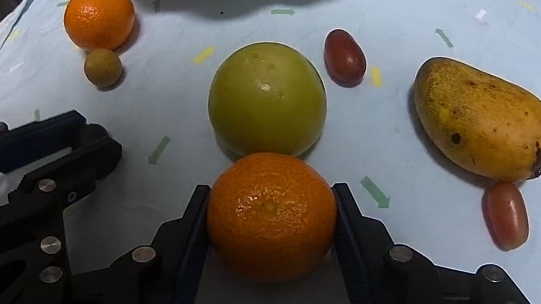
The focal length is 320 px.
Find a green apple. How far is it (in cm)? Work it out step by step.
Position in the image: (267, 99)
Edge pixels: (208, 98), (326, 99)
Size in the image = sqrt((326 - 208)^2 + (99 - 98)^2) = 118 px
Real size ≈ 4.5 cm
Depth = focal length * real size / size in the image = 320 * 4.5 / 118 = 12.2 cm
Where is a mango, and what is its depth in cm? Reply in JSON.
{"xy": [484, 126], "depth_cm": 10.6}
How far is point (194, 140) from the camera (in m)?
0.15
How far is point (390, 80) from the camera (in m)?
0.16
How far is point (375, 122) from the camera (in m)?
0.14
